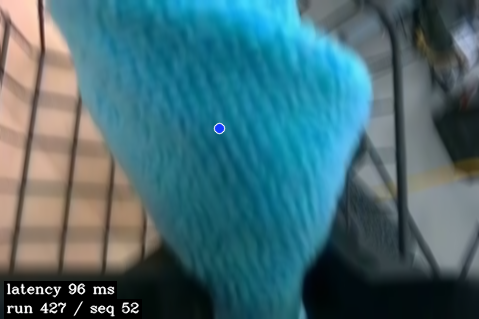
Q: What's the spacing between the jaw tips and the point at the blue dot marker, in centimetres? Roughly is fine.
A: The distance from the fingertips to the point at the blue dot marker is 6 centimeters.
